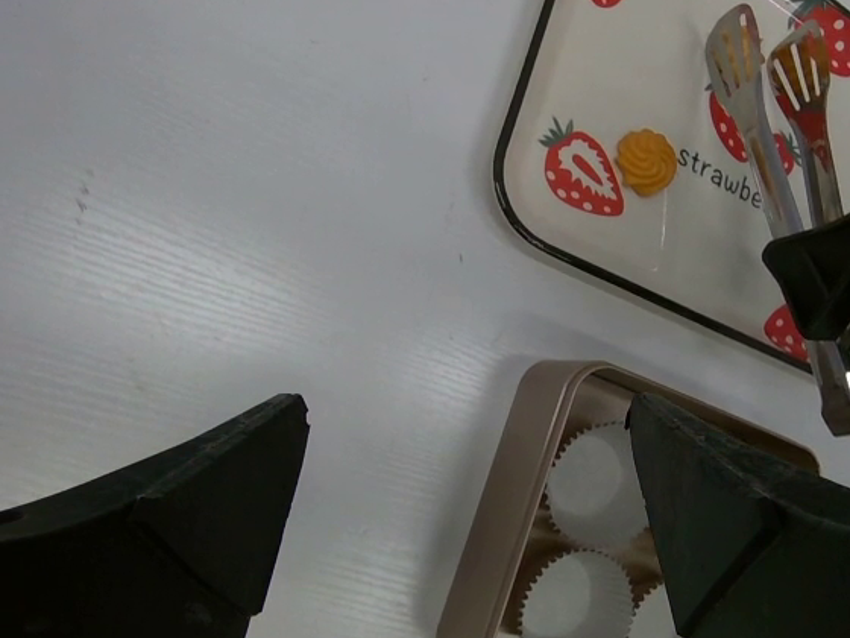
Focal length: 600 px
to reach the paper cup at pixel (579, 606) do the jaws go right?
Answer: yes
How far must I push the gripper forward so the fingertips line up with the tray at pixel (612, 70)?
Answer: Depth-wise, along the approach, the tray at pixel (612, 70) lies in front of the fingers by 28.1 cm.
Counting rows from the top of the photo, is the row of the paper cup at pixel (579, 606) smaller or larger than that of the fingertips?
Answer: The row number is larger for the paper cup at pixel (579, 606).
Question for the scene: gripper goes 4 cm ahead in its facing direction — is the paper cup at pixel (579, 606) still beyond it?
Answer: no
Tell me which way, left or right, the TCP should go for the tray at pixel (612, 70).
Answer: In the photo, the tray at pixel (612, 70) is found to the right of the gripper.
